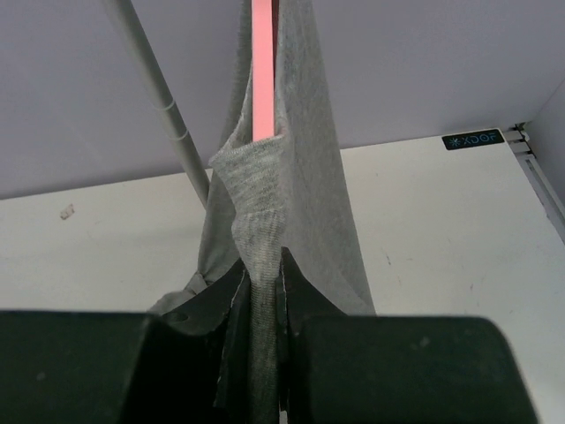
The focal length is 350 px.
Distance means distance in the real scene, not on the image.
How much distance lies between the spot at (82, 205) and the spot at (530, 276), point to point?
772 mm.

How far from the camera would you say the spot at (546, 37) is?
510 mm.

Is the spot at (5, 96) more remote from the camera than the spot at (203, 321)? Reply YES or NO.
YES.

